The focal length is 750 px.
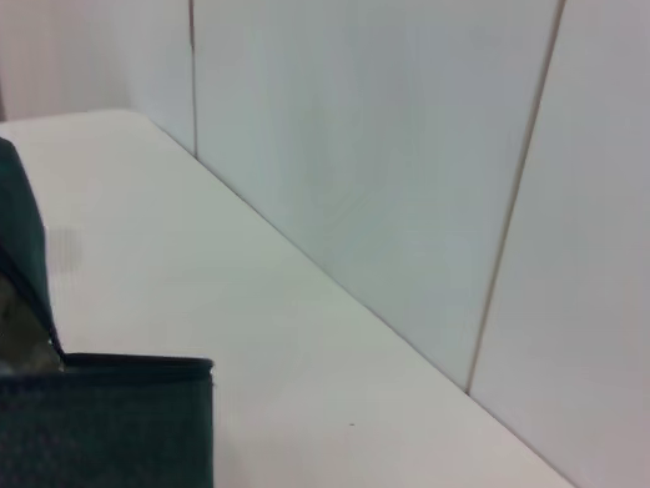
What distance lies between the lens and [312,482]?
41.4cm

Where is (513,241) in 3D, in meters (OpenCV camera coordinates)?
(0.105, -0.001, 0.421)

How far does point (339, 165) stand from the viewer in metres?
0.536

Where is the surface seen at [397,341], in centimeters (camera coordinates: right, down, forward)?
(5.1, 6.8, 52.9)

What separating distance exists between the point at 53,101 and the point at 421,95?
0.746 meters

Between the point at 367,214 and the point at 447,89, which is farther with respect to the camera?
the point at 367,214

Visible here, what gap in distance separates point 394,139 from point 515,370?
0.525 ft

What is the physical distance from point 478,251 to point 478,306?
1.46 inches

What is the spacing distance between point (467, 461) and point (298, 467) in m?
0.099

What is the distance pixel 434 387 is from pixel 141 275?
233 millimetres

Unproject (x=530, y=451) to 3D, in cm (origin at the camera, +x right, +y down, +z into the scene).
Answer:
(12.2, 12.3, 45.0)

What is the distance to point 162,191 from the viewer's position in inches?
26.96

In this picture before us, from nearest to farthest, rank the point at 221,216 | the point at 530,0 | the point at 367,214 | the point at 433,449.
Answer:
the point at 530,0
the point at 433,449
the point at 367,214
the point at 221,216

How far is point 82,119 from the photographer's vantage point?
805mm

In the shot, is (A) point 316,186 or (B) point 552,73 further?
(A) point 316,186

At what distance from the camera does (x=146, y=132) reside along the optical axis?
2.582ft

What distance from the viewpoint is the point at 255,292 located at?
564 millimetres

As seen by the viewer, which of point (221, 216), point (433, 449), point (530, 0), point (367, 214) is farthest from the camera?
point (221, 216)

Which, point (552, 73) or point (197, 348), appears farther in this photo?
point (197, 348)

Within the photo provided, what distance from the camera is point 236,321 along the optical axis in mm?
532

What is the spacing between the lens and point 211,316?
1.753 ft

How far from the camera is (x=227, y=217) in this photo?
65.5 centimetres

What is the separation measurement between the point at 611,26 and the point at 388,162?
181 mm
